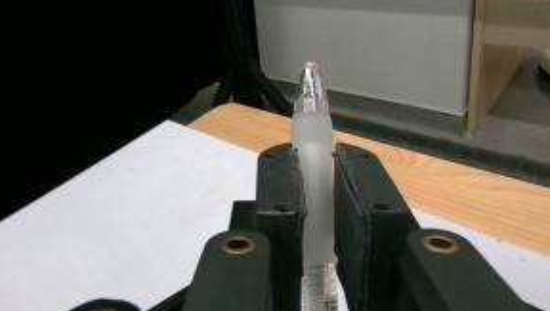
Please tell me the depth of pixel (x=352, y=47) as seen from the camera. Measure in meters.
I'd estimate 1.500 m.
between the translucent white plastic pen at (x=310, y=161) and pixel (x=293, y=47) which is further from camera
Looks like pixel (x=293, y=47).
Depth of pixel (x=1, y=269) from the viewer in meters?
Pixel (x=1, y=269) sits about 0.366 m away.
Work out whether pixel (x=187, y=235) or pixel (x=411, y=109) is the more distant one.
Pixel (x=411, y=109), I'd say.
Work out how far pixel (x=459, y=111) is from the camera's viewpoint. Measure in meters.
The camera is 1.396 m from pixel (x=459, y=111).
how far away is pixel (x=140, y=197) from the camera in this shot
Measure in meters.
That's 0.415 m.
